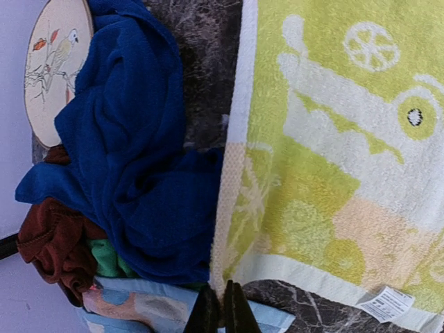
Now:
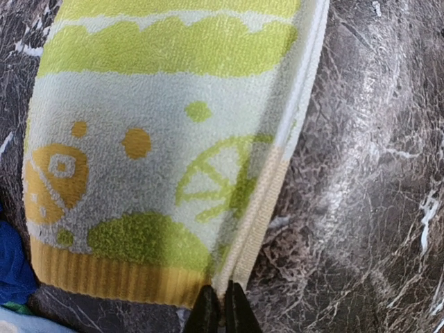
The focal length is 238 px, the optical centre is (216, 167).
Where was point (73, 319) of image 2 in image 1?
[284, 298]
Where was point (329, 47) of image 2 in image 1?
out of view
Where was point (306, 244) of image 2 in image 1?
out of view
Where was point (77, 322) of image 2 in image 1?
[287, 301]
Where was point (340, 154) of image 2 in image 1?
out of view
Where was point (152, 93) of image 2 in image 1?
out of view
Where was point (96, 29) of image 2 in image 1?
out of view
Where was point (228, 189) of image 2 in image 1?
out of view
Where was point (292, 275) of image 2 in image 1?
out of view
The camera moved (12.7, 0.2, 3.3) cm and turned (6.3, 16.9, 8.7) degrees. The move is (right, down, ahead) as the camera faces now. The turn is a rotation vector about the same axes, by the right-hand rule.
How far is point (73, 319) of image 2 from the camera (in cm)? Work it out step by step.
In image 1: (284, 298)
Lens distortion: too large to triangulate
Estimated depth ≈ 12.8 cm
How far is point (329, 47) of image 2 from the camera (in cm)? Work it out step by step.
In image 1: out of view, so can't triangulate
Estimated depth ≈ 7.8 cm
